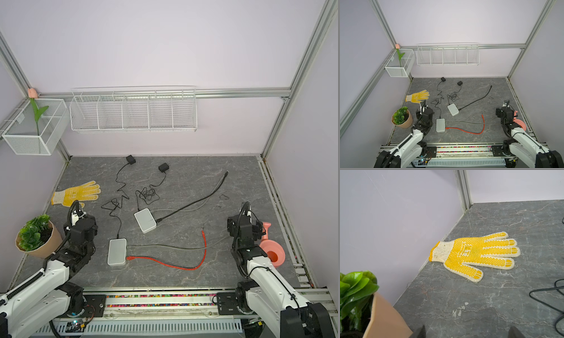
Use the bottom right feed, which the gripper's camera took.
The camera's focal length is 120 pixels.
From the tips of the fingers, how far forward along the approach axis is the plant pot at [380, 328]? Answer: 0.032 meters
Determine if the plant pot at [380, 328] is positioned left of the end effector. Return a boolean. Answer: True
